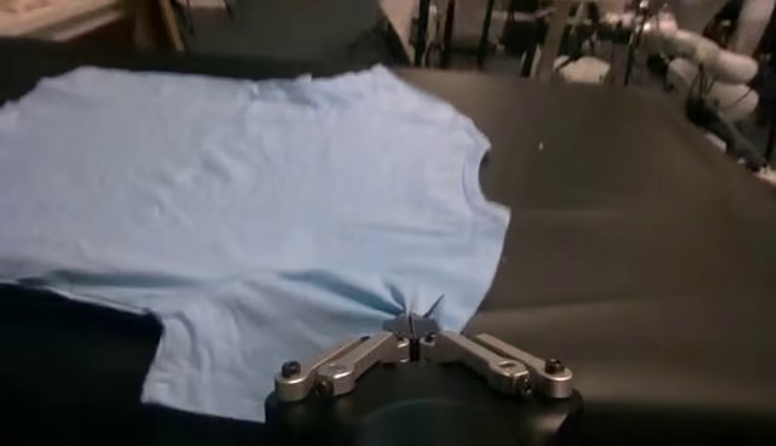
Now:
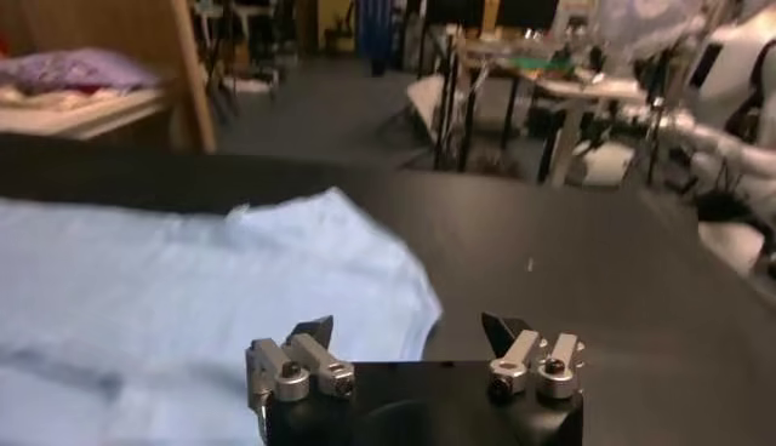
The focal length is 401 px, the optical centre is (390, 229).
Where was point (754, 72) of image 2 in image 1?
out of view
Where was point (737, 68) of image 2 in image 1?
out of view
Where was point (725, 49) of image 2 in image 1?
out of view
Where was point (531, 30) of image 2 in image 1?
out of view
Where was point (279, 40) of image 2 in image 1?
out of view
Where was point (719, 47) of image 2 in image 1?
out of view
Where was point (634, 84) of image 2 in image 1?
out of view
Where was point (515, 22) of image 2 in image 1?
out of view
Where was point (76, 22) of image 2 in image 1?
out of view
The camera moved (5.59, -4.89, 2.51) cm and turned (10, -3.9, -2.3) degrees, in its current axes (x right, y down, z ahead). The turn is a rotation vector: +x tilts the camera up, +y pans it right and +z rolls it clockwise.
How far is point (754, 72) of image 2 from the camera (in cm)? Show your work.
Match in image 1: out of view, so can't triangulate
Estimated depth ≈ 134.7 cm
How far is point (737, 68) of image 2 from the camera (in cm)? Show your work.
Match in image 1: out of view, so can't triangulate
Estimated depth ≈ 138.2 cm
